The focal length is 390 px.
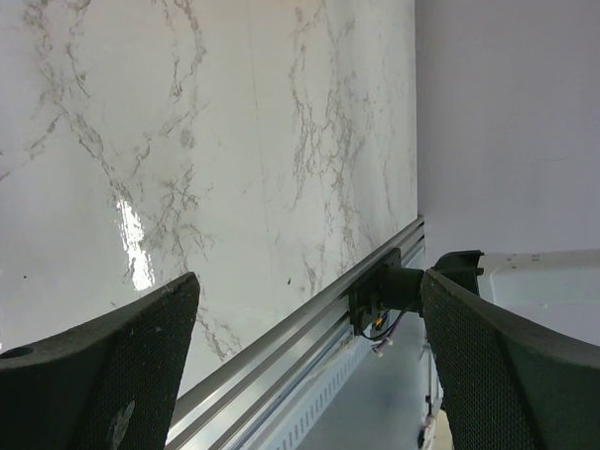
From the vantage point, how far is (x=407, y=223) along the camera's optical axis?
721mm

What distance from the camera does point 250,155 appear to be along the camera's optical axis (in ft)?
1.029

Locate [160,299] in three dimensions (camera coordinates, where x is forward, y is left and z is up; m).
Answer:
(0.112, 0.040, -0.022)

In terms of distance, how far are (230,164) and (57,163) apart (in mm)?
125

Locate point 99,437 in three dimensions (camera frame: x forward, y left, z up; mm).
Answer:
(80, 41, -44)

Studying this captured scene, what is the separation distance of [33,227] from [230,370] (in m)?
0.181

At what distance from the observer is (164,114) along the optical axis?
239 mm

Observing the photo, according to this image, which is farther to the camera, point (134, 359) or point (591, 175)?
point (591, 175)

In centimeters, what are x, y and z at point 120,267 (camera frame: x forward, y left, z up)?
(21.8, 10.0, -2.3)

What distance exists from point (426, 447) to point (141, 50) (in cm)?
99.5

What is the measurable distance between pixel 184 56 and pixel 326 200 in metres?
0.224

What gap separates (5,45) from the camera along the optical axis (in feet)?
0.551

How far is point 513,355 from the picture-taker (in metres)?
0.076

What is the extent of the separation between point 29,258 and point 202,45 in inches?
6.73

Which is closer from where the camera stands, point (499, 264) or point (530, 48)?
point (499, 264)

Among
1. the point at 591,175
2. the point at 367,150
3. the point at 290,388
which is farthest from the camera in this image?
the point at 591,175

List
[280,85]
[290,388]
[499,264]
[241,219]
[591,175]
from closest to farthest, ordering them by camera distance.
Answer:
[241,219], [280,85], [290,388], [499,264], [591,175]

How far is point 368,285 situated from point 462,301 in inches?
16.88

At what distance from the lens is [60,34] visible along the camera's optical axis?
0.186 metres

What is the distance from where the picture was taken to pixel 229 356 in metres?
0.302

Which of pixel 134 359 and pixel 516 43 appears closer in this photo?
pixel 134 359

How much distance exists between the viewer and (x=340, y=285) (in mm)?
473

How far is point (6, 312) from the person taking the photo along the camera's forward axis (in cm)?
17.2
